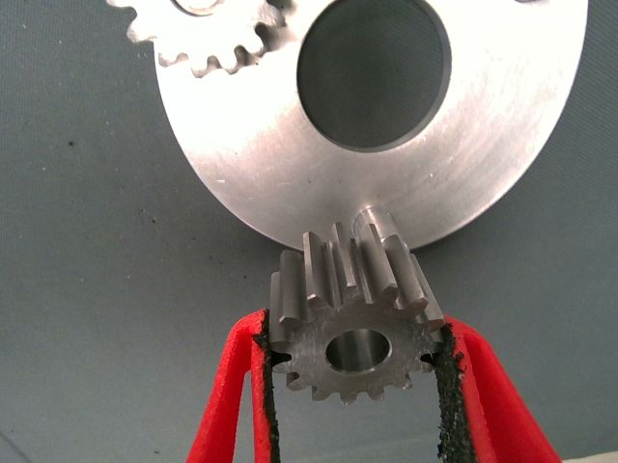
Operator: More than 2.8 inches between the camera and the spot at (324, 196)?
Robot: Yes
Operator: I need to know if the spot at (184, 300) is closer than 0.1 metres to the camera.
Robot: No
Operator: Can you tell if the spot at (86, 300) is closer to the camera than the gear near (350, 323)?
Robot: No
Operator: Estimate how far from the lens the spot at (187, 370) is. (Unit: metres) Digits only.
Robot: 0.18
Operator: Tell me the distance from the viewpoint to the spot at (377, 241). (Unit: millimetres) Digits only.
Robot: 89
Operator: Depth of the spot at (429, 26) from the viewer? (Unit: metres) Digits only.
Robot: 0.12
